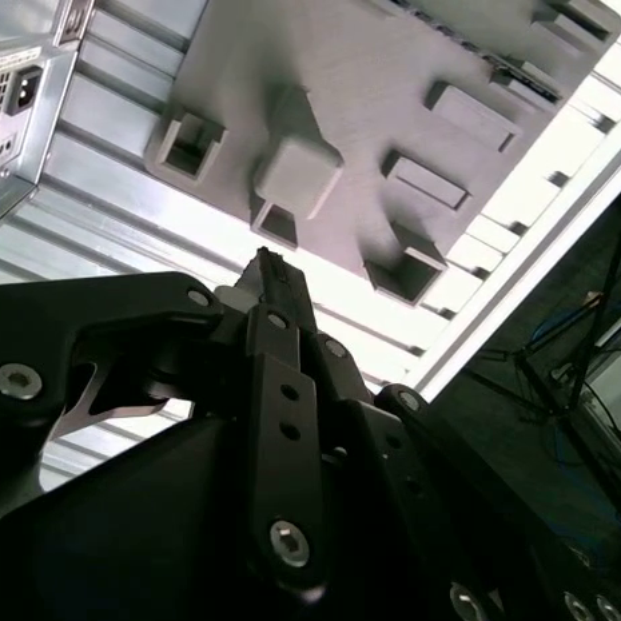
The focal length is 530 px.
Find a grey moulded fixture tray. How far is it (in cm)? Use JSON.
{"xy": [330, 123], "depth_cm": 33.2}
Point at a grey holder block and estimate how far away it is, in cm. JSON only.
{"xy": [421, 266], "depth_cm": 35.9}
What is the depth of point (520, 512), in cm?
9.4
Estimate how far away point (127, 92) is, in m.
0.334
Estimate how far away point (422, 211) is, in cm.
36.0
